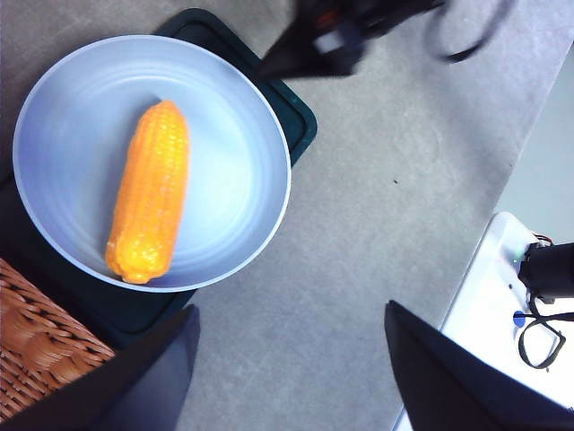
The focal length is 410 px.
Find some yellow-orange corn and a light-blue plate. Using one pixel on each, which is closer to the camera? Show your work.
Yellow-orange corn: at (151, 202), depth ~ 28.3 cm
Light-blue plate: at (234, 135), depth ~ 36.9 cm
Compare the depths: 28.3 < 36.9
Closer: yellow-orange corn
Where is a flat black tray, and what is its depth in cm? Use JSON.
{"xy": [296, 118], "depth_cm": 40.2}
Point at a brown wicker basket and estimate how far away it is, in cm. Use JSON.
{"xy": [36, 341], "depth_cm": 25.5}
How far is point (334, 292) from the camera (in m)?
0.388
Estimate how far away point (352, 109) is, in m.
0.437
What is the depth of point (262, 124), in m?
0.360
